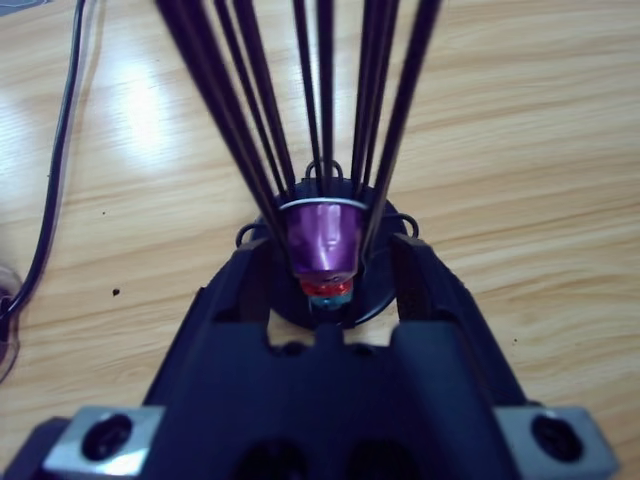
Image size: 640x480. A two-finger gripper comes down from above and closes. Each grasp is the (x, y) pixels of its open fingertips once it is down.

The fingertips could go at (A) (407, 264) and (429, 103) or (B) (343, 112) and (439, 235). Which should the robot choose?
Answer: B

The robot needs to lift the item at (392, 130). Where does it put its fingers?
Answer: [[344, 165], [425, 181]]

